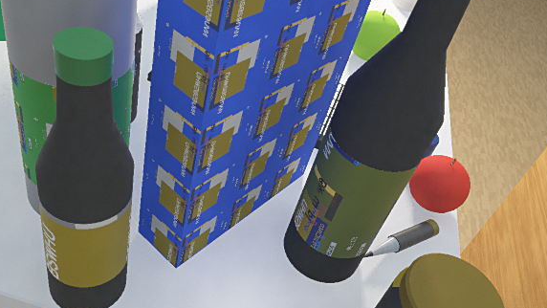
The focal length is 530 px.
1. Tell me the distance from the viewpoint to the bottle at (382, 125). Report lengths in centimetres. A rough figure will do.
about 36 centimetres
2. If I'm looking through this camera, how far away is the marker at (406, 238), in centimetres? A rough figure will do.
about 52 centimetres
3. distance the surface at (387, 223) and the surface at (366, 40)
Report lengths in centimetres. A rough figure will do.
about 29 centimetres
